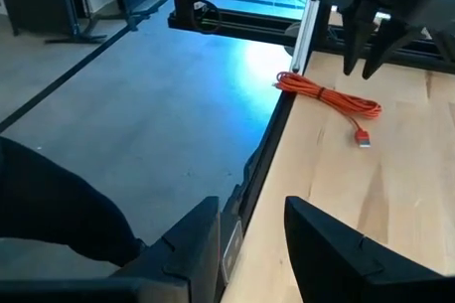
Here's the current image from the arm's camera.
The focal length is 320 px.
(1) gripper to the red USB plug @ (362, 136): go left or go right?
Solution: Right.
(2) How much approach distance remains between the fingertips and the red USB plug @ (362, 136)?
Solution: 292mm.
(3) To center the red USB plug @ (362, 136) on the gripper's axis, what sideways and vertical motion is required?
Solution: Right: 161mm, down: 66mm.
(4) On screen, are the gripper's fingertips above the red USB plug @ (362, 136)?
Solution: No.
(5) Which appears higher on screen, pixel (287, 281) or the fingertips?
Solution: The fingertips.
